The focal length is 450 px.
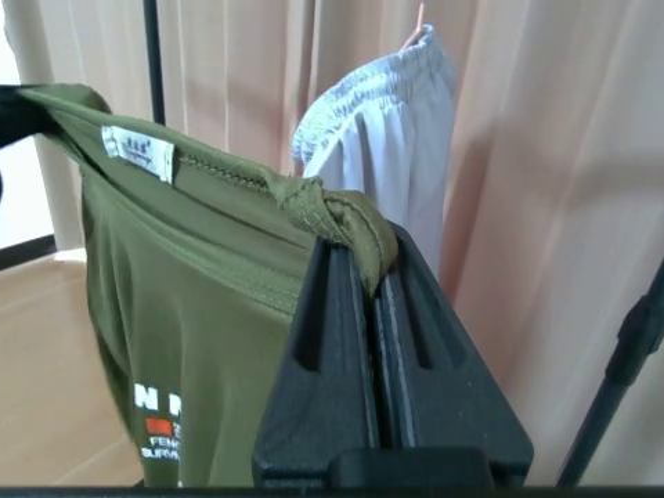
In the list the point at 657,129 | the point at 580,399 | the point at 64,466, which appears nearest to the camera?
the point at 657,129

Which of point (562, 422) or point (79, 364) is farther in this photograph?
point (79, 364)

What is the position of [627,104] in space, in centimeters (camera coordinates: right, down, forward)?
(37.9, -18.5, 57.0)

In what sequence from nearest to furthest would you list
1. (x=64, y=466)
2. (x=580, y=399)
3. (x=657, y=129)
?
1. (x=657, y=129)
2. (x=580, y=399)
3. (x=64, y=466)

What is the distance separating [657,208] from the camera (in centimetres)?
60.4

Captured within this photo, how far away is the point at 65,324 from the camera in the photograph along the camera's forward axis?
4.775 feet

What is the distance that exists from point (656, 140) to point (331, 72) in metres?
0.479

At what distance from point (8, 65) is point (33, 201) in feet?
1.456

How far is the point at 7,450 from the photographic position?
1080mm

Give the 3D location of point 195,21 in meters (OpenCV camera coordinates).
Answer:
(-0.258, -0.432, 0.843)

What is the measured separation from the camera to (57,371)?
1296 mm

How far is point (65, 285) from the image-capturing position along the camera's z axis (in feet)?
5.329

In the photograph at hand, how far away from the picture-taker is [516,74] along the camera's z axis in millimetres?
624

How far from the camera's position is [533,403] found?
840 millimetres

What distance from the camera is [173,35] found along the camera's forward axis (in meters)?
0.886

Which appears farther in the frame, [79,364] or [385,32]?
[79,364]

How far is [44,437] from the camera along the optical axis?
3.661 feet

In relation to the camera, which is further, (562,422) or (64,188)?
(64,188)

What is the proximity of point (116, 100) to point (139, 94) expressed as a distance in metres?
0.090

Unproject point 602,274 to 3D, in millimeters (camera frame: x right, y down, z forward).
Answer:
(412, 39, 679)

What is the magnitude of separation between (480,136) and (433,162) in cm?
22.8

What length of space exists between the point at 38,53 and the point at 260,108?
758 mm

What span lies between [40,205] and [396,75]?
1.524m
